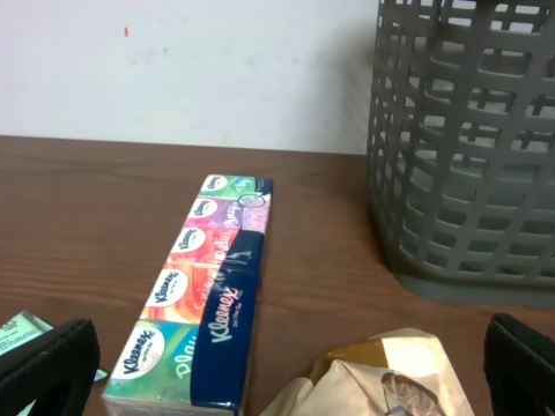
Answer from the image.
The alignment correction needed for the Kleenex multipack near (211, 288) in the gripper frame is 4.6 cm left and 9.4 cm down.
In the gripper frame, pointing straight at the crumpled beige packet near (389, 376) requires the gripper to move down.
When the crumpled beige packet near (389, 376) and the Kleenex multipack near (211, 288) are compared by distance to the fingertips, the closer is the crumpled beige packet.
